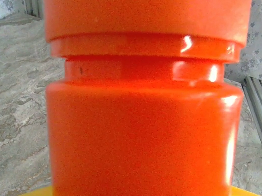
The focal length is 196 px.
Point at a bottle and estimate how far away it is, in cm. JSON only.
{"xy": [143, 145], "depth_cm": 4.7}
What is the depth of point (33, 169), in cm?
27.1
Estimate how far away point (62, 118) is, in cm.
5.0
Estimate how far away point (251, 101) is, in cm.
55.8
